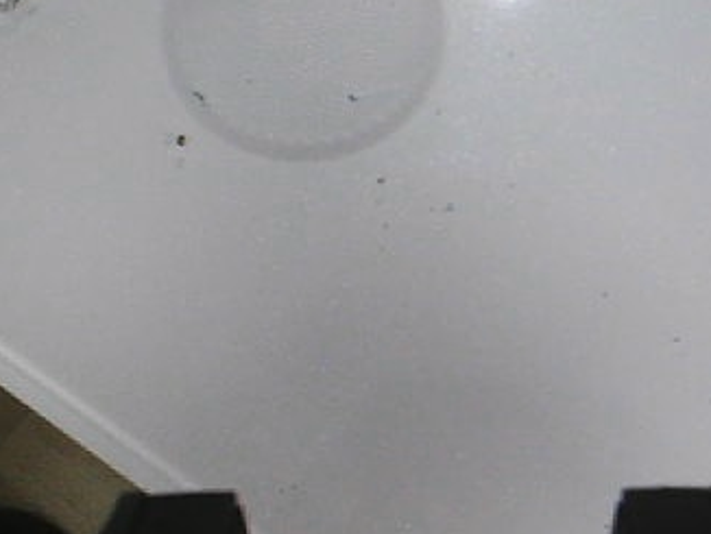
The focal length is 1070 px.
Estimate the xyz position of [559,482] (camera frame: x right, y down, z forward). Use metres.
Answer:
(0.060, 0.064, 0.313)

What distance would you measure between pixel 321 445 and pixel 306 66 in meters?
0.125

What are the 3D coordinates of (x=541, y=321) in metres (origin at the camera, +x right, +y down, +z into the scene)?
(0.057, 0.017, 0.328)

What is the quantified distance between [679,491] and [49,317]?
0.252 meters

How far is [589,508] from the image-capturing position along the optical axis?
31.1cm

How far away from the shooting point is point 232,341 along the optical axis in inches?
12.86

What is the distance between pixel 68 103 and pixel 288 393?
11.9 centimetres

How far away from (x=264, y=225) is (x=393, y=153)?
4.7cm

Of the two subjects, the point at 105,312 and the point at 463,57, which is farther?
the point at 463,57

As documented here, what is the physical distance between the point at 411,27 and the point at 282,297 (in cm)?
10.2

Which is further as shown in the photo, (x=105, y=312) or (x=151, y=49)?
(x=151, y=49)

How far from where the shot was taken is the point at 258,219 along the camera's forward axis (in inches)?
13.32

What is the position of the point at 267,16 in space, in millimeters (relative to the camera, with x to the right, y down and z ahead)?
(-29, -83, 360)

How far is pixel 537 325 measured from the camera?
0.328m

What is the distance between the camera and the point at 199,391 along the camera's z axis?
1.056 feet

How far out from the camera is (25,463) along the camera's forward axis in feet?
3.718

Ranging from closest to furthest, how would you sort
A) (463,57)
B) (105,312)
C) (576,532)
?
1. (576,532)
2. (105,312)
3. (463,57)

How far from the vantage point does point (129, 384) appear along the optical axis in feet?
1.058

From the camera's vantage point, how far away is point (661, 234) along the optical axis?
1.104ft

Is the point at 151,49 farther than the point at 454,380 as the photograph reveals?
Yes

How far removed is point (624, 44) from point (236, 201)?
0.457ft

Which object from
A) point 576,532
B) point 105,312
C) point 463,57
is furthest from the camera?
point 463,57

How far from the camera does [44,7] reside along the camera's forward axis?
14.20 inches
